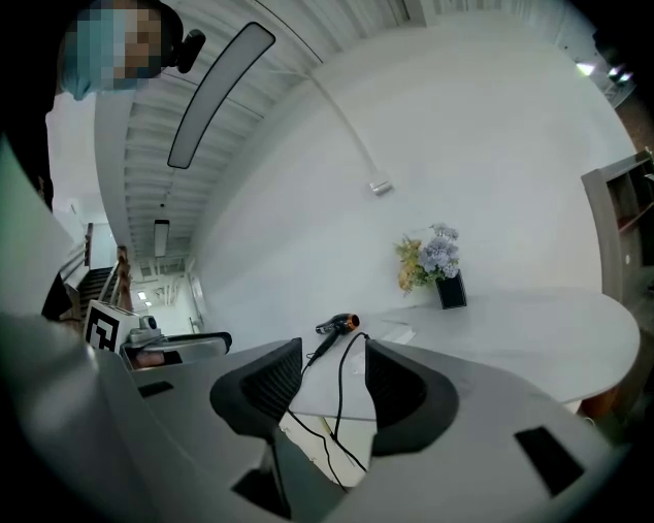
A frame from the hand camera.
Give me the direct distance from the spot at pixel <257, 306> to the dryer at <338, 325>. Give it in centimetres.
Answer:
~101.5 centimetres
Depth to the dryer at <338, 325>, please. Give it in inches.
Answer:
~24.1 inches
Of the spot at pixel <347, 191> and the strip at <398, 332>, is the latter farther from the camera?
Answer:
no
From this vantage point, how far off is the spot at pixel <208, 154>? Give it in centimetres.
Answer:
~132.0 centimetres
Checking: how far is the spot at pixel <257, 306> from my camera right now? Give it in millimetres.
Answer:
~1340 millimetres
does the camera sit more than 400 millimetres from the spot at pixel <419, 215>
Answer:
yes
